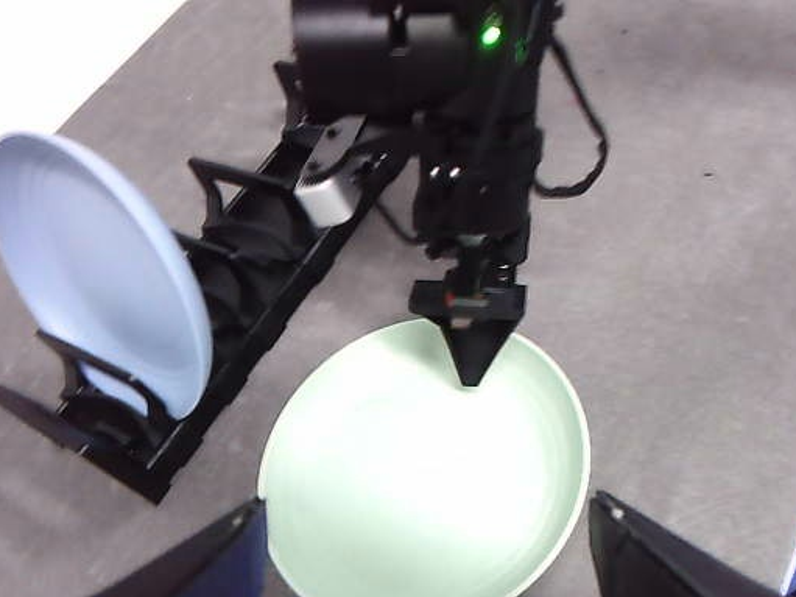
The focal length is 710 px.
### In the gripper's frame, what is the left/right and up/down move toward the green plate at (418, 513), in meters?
left 0.007, then down 0.156

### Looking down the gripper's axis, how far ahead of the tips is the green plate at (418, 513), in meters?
0.255

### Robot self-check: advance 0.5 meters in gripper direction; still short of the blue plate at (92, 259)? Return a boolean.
False

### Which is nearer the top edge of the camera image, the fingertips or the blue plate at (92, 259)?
The blue plate at (92, 259)

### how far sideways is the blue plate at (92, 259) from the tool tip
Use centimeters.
left 22.4

